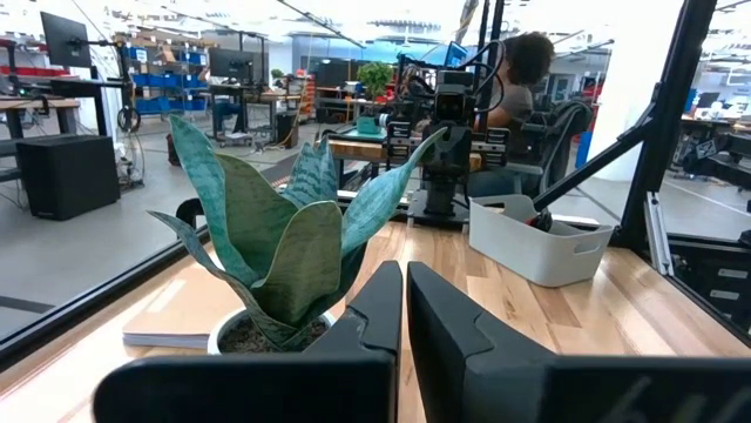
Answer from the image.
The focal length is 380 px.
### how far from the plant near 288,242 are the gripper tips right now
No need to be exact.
10 cm

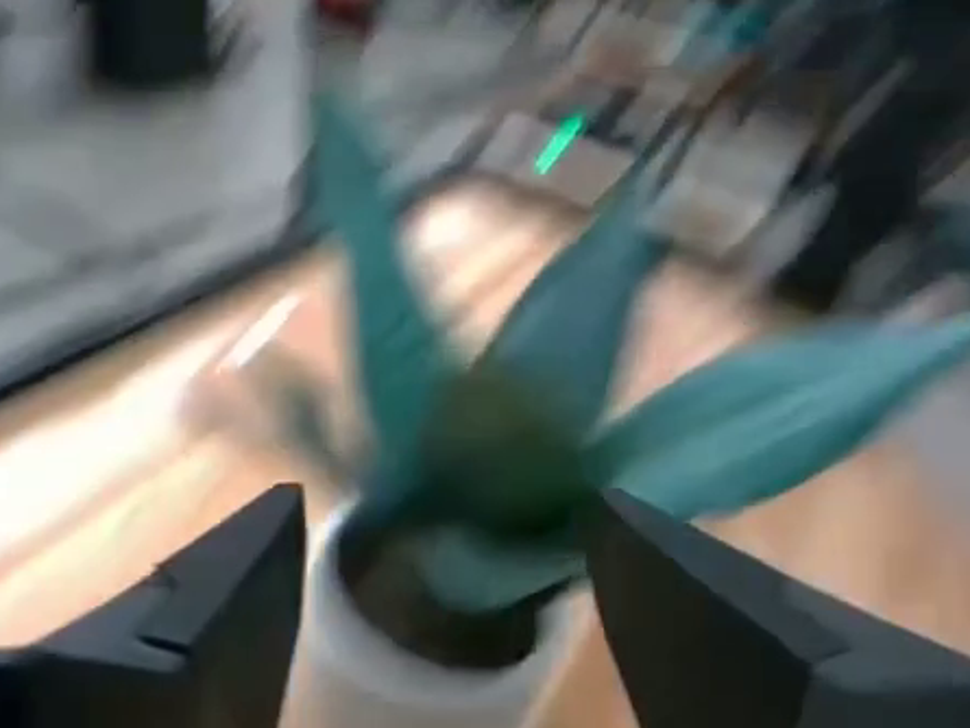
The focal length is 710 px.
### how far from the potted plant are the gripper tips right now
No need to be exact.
11 cm

